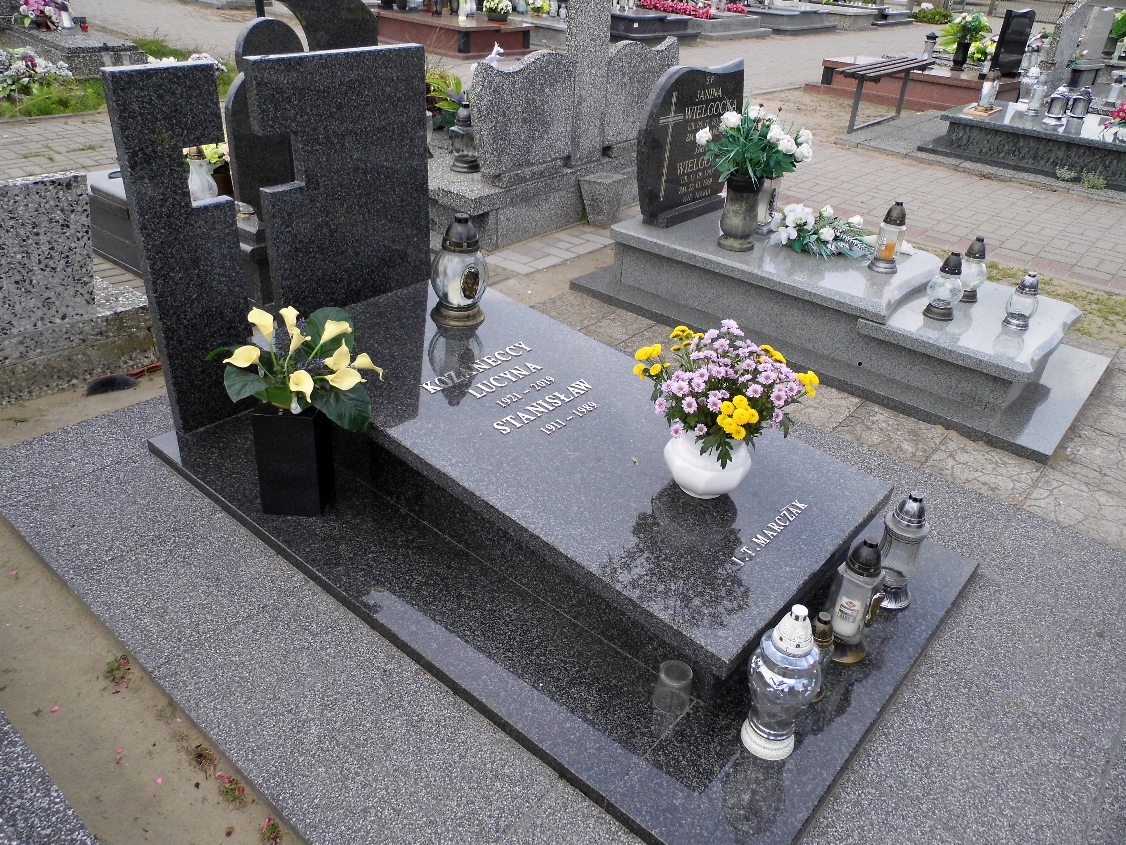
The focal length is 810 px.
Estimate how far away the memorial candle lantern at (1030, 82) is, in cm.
707.2
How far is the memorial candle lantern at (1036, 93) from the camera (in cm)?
658.9
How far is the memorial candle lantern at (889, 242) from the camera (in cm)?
321.7
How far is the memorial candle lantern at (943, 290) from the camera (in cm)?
296.8
